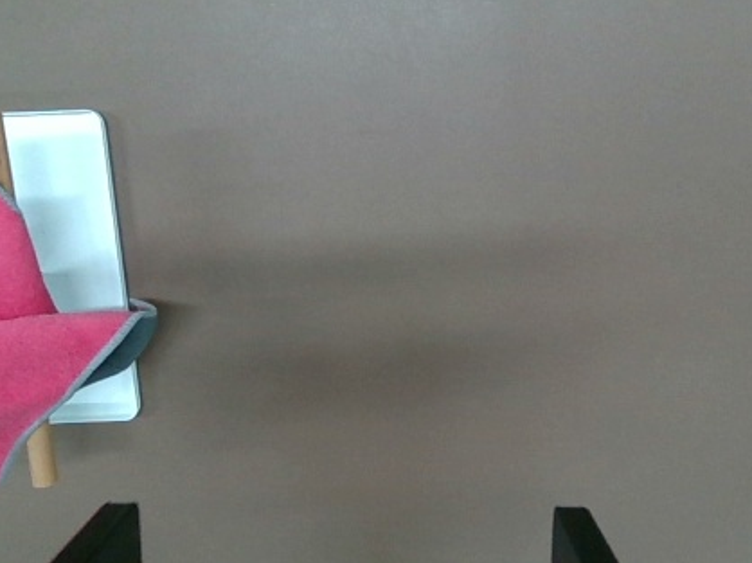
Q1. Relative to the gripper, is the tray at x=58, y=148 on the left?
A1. Yes.

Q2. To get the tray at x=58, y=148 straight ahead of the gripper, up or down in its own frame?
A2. Up.

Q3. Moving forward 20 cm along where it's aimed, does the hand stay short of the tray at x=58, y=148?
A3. Yes.

